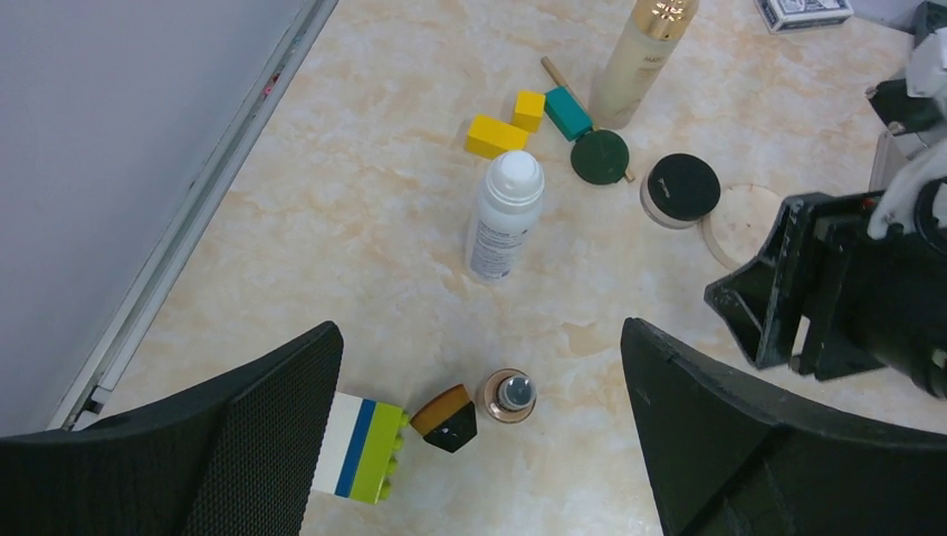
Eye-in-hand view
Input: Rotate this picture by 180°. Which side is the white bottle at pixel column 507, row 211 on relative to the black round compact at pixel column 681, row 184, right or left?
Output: right
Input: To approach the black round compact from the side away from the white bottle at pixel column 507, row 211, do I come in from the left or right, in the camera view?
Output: right
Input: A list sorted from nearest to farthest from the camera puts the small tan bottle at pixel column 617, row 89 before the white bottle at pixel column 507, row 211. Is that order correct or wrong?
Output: wrong
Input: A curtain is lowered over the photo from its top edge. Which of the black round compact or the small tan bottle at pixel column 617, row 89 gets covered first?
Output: the small tan bottle
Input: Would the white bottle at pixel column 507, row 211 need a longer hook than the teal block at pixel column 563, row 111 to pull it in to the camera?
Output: no
